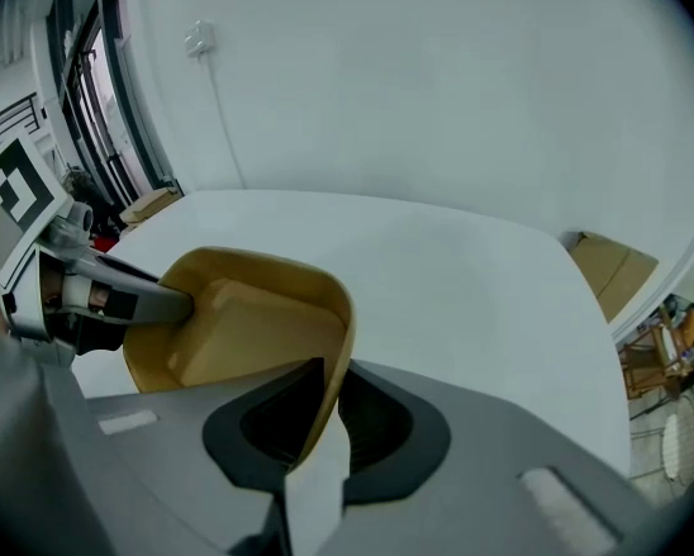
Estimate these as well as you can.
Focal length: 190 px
Input: Determine whether pixel (x=372, y=171) is located at a distance greater than 29 centimeters from the camera.
(A) Yes (B) No
Output: (A)
Input: Work out how far the container at (x=251, y=329) is from the camera's viewpoint.
(A) 14 centimeters (B) 9 centimeters
Output: (A)
Input: Find the distance between pixel (x=473, y=279) and the camera.
(A) 11 centimeters (B) 21 centimeters
Output: (B)
Input: Distance of pixel (x=188, y=156) from the lens?
(A) 30 centimeters (B) 51 centimeters
Output: (B)
Input: Of pixel (x=384, y=271) and pixel (x=389, y=237), is the latter farther from the camera?
(A) Yes (B) No
Output: (A)
